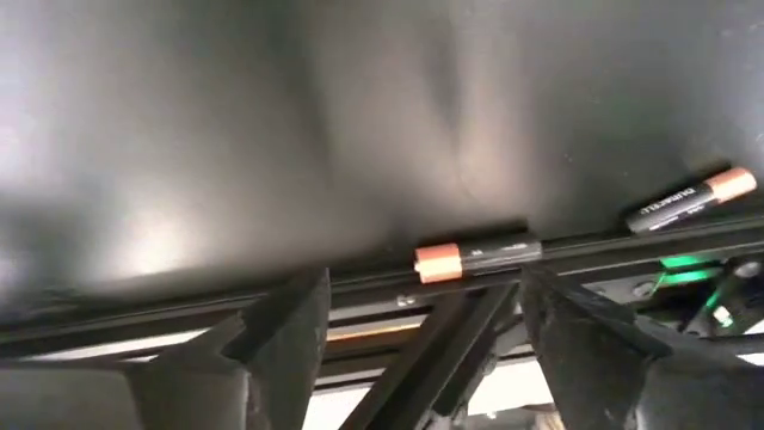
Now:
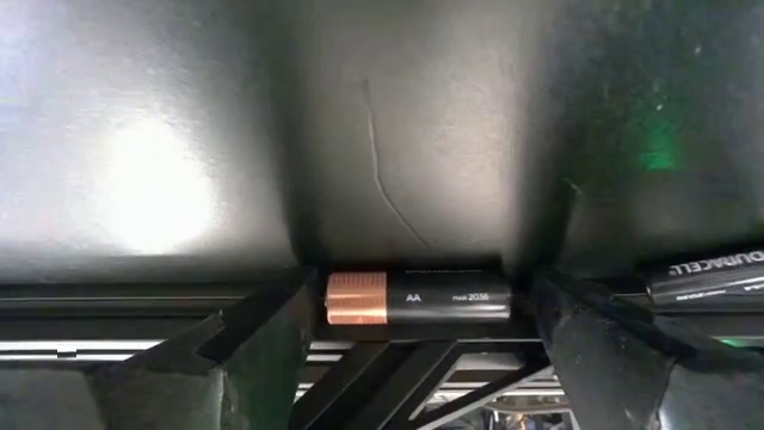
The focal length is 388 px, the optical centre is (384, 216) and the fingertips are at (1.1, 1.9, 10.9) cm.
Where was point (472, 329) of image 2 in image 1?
[519, 274]
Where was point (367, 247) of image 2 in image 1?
[442, 223]
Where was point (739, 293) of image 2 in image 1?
[686, 217]
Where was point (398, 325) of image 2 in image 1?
[469, 277]
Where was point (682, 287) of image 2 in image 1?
[651, 221]
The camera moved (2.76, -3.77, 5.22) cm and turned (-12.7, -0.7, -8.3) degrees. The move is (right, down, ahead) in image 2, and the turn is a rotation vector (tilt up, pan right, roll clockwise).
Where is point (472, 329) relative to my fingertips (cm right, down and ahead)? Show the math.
In image 1: (519, 274)
Lens distortion: small
With the camera's turn undone = (519, 274) rotated by (12.7, 0.7, 8.3) degrees = (519, 207)
Shift in y = 207 - 329 = -122 px
Pixels from centre = 207 - 216 = -9 px
Depth = (focal length * move down - pixels from centre * move ahead) / shift = (388 * (-3.77) - (-9) * 5.22) / (-122) = (-1462.76 - (-46.98)) / (-122) = -1415.78 / (-122) = 11.6 cm
Right of the camera = (x - centre x) * depth / focal length = (472 - 384) * 11.6 / 388 = 2.6 cm
Down from the camera = (y - centre y) * depth / focal length = (329 - 216) * 11.6 / 388 = 3.4 cm
Offset = (right, down, depth) - fingertips = (2.6, 3.4, 11.6) - (1.1, 1.9, 10.9) = (1.5, 1.5, 0.7) cm
Would closing now pinch that exact spot? maybe
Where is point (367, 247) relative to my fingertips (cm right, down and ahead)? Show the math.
In image 1: (442, 223)
Lens distortion: small
With the camera's turn undone = (442, 223) rotated by (12.7, 0.7, 8.3) degrees = (453, 145)
Shift in y = 145 - 247 = -102 px
Pixels from centre = 145 - 216 = -71 px
Depth = (focal length * move down - pixels from centre * move ahead) / shift = (388 * (-3.77) - (-71) * 5.22) / (-102) = (-1462.76 - (-370.62)) / (-102) = -1092.14 / (-102) = 10.7 cm
Right of the camera = (x - centre x) * depth / focal length = (367 - 384) * 10.7 / 388 = -0.5 cm
Down from the camera = (y - centre y) * depth / focal length = (247 - 216) * 10.7 / 388 = 0.9 cm
Offset = (right, down, depth) - fingertips = (-0.5, 0.9, 10.7) - (1.1, 1.9, 10.9) = (-1.6, -1.0, -0.2) cm
Would closing now pinch that exact spot? maybe
